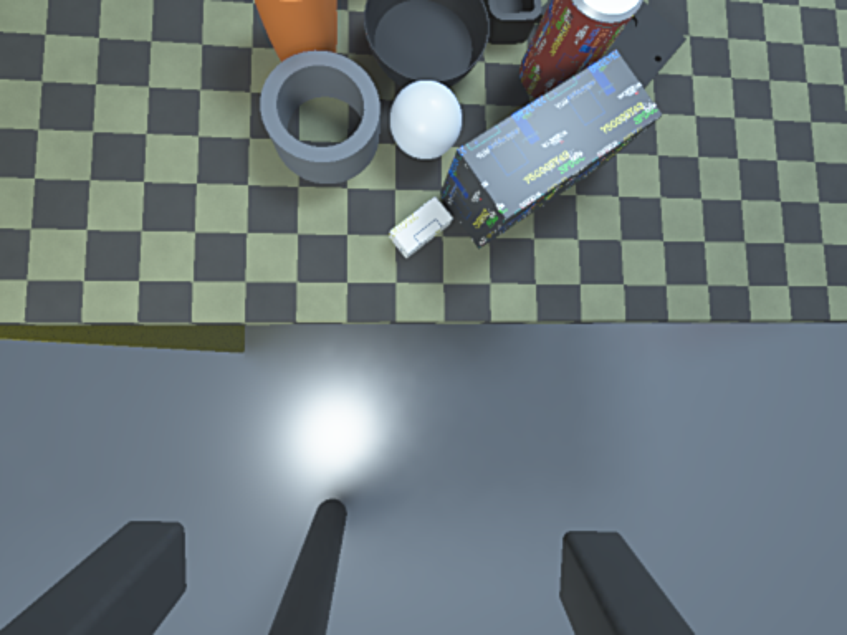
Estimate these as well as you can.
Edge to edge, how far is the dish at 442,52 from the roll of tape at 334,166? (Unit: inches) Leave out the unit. 1
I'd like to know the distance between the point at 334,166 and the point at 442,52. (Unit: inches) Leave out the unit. 7
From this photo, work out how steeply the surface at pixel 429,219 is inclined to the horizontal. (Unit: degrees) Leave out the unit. 0
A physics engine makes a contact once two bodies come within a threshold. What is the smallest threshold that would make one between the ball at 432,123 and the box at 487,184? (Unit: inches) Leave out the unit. 1
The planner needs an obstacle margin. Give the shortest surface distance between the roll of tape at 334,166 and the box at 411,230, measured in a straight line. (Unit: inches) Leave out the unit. 3
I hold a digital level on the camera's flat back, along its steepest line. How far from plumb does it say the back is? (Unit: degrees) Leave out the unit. 82
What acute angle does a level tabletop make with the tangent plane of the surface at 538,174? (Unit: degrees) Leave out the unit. 0
